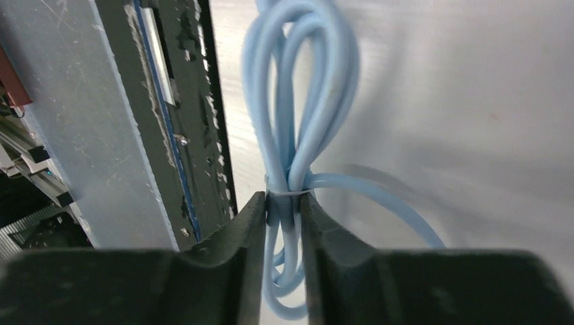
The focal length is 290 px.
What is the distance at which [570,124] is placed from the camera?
99mm

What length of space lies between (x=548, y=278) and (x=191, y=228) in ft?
1.057

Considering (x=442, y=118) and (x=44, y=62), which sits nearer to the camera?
(x=442, y=118)

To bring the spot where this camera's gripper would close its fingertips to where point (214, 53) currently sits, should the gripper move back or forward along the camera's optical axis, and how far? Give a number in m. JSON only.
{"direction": "forward", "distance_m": 0.032}

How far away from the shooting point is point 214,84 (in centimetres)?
19.6

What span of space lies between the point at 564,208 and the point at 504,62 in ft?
0.202

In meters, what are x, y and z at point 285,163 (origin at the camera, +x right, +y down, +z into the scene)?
(0.000, 0.000, 0.128)

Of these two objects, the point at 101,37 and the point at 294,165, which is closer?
the point at 294,165

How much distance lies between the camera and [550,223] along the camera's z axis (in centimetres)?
11.6

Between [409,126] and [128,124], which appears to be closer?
[409,126]

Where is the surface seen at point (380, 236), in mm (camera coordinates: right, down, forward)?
(56, 43, 173)

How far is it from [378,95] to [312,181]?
0.049 metres

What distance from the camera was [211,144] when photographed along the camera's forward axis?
230 mm

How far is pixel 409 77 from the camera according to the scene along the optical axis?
122mm

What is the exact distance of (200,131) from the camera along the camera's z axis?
0.752ft

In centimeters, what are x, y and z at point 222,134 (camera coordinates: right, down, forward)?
(-4.7, -2.2, 21.6)

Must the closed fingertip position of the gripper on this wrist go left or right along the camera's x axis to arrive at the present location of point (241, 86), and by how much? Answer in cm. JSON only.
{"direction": "left", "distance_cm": 2.6}

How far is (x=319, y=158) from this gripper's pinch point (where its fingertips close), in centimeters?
3.6

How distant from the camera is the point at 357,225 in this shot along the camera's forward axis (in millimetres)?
180

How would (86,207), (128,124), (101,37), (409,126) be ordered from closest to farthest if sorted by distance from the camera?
(409,126)
(101,37)
(128,124)
(86,207)

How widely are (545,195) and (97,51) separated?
329 millimetres

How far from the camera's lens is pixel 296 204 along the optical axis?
0.441 ft

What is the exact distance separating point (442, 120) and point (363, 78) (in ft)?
0.126

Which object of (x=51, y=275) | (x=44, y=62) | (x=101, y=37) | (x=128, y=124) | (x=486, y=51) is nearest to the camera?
(x=51, y=275)

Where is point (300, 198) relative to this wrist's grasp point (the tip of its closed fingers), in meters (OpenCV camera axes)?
(0.008, -0.001, -0.016)

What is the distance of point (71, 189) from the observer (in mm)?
585

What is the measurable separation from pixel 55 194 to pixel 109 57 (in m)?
0.514
